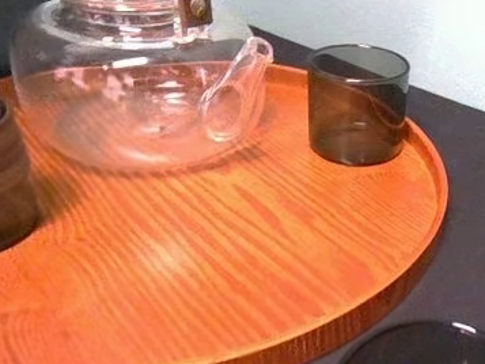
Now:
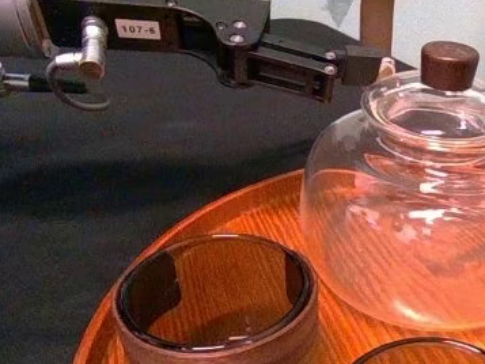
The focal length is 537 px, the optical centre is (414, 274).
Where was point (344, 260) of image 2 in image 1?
[63, 118]
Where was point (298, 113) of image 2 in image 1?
hidden
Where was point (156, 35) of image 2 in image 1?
out of view
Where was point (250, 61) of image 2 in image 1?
out of view
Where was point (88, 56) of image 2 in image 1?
out of view
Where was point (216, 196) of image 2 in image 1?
out of view
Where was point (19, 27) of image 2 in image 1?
out of view
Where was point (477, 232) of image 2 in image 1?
[167, 79]
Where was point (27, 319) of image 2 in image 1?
out of view
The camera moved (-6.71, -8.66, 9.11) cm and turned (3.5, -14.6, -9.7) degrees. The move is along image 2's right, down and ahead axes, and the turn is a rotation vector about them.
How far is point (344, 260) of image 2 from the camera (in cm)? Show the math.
In image 1: (63, 118)
Lens distortion: too large to triangulate
Depth ≈ 24.9 cm
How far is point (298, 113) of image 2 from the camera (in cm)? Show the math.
In image 1: hidden, so can't triangulate
Depth ≈ 48.9 cm
